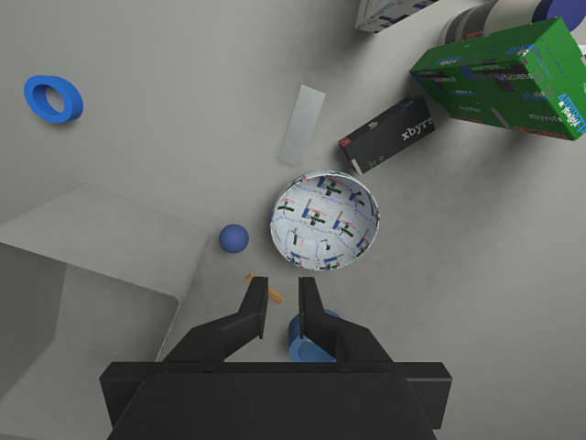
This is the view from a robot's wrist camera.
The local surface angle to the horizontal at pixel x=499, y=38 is 90 degrees.
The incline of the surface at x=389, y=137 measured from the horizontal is 0 degrees.
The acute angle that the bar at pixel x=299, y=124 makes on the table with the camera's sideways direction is 71 degrees.
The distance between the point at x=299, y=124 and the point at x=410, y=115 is 5.2 in.
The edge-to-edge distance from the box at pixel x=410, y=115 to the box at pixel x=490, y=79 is 0.6 in.
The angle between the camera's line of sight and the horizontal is 63 degrees.
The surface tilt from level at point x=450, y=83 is 90 degrees.
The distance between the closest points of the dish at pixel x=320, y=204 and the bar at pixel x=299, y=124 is 0.5 in.
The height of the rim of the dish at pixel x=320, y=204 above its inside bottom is 2.0 in.
